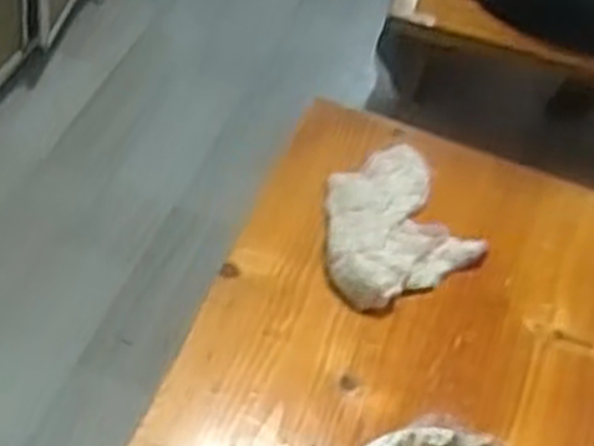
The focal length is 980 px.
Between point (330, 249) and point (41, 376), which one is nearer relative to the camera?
point (330, 249)

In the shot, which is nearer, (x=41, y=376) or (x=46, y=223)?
(x=41, y=376)

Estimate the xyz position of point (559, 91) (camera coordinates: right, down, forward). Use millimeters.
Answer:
(561, -283, 2232)

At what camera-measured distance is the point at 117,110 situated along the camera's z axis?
206.2cm

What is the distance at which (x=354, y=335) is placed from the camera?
0.90 m

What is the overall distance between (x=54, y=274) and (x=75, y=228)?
11.7 centimetres

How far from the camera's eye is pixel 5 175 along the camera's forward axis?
6.055ft

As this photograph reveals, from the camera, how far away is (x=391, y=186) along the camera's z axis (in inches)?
40.27

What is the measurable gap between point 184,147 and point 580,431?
1.26m

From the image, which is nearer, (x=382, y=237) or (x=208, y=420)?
(x=208, y=420)

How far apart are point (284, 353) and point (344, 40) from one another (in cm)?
149.3

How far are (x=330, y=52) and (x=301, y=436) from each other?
60.13 inches

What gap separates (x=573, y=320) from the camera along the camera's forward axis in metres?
0.96

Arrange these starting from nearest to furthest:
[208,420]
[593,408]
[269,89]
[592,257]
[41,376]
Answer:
[208,420] → [593,408] → [592,257] → [41,376] → [269,89]

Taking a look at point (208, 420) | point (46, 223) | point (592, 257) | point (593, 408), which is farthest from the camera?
point (46, 223)

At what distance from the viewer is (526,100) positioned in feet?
7.46

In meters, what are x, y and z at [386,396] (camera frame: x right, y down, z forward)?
(0.076, 0.150, 0.863)

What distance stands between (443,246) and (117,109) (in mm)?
1244

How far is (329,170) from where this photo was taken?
3.341 ft

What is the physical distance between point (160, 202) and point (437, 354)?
105.7 centimetres

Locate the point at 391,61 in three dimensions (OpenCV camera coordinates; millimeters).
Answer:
(201, -351, 2199)

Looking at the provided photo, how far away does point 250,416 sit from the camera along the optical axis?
827 mm

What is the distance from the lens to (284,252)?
94.7 centimetres
